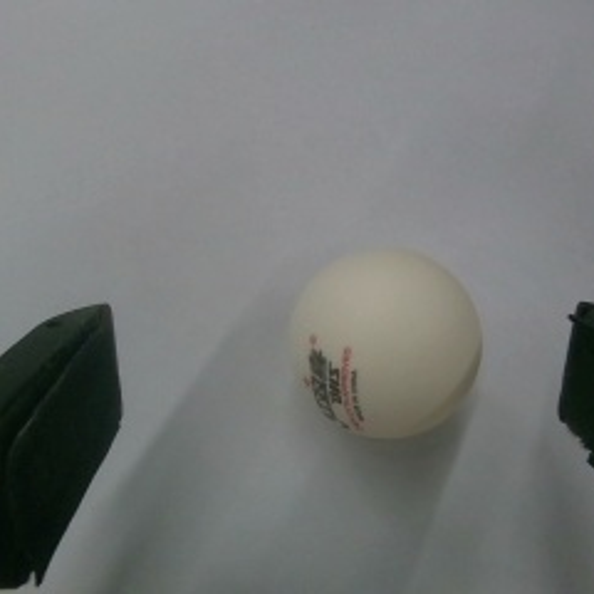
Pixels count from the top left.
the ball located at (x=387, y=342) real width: 37 millimetres
